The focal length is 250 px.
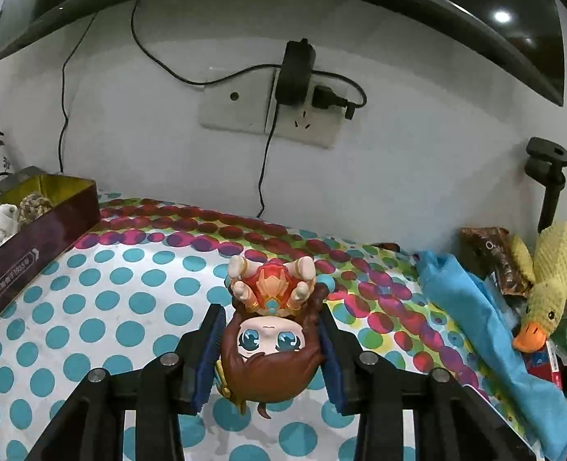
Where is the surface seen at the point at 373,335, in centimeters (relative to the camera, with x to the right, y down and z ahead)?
(8.1, 9.2, 20.0)

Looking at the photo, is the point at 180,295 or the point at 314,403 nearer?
the point at 314,403

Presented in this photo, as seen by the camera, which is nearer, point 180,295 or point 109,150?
point 180,295

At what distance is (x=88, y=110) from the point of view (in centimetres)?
28.6

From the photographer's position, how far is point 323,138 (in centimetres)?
29.0

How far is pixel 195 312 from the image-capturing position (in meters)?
0.19

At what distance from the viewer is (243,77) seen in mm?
260

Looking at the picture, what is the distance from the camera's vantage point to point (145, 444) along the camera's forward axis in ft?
0.12

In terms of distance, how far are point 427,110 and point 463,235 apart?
191mm

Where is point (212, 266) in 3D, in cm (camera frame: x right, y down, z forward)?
(-7.1, 3.5, 24.3)

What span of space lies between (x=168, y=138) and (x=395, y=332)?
1.178ft

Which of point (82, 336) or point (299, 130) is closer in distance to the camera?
point (82, 336)

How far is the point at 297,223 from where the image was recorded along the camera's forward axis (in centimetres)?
35.0

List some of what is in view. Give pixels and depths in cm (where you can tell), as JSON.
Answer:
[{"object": "plush duck", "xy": [549, 279]}, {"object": "small figurine", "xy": [269, 336], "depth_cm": 9.1}, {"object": "storage box", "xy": [35, 229]}]

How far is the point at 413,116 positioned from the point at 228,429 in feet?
1.18

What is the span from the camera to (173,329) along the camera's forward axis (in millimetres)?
169

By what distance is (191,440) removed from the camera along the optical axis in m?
0.10

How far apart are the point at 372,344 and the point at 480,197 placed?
29.1cm
